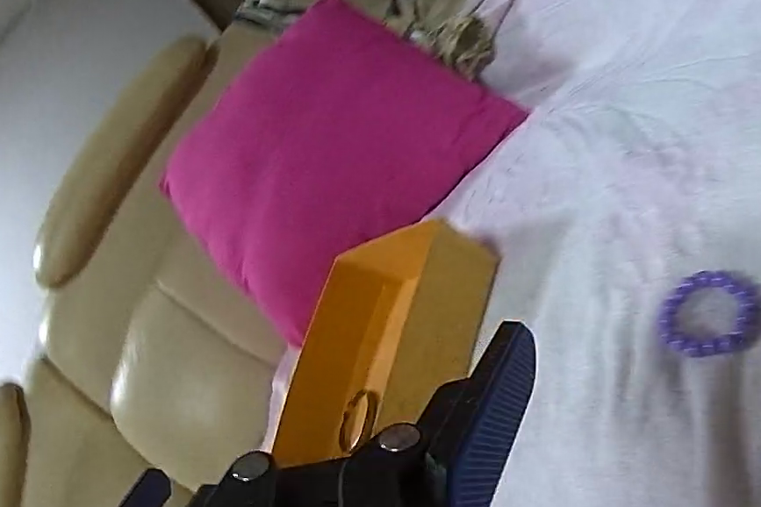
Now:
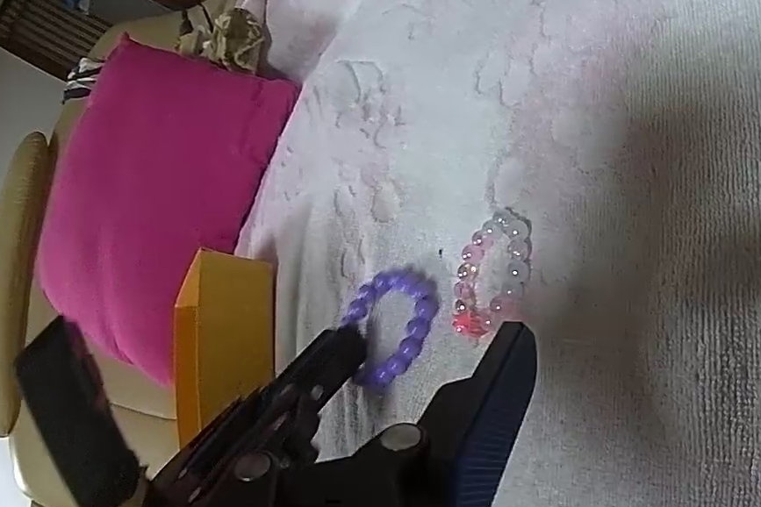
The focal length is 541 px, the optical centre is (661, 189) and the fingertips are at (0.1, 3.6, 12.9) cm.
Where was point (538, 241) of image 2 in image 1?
out of view
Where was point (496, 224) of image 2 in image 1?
out of view
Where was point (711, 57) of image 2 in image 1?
out of view
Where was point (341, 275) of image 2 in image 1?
[615, 287]
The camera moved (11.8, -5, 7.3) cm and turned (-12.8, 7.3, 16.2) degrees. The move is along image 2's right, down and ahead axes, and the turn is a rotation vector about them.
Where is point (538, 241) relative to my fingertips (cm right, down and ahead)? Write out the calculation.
Same point in image 1: out of view, so can't triangulate
Depth by eye ≈ 18.3 cm
Right of the camera = (x − centre x) × depth ÷ focal length = (538 − 661) × 18.3 ÷ 541 = -4.2 cm
Down from the camera = (y − centre y) × depth ÷ focal length = (241 − 189) × 18.3 ÷ 541 = 1.8 cm
From the fingertips = (right, down, depth) − fingertips = (-4.2, 1.8, 18.3) − (0.1, 3.6, 12.9) = (-4.3, -1.8, 5.4) cm
Between the fingers? no
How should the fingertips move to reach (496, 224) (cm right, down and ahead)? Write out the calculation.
Same point in image 1: out of view, so can't triangulate
Depth by eye ≈ 20.0 cm
Right of the camera ≈ -6.3 cm
Down from the camera ≈ 1.3 cm
From the fingertips = (right, down, depth) − fingertips = (-6.3, 1.3, 20.0) − (0.1, 3.6, 12.9) = (-6.4, -2.3, 7.1) cm
Between the fingers? no
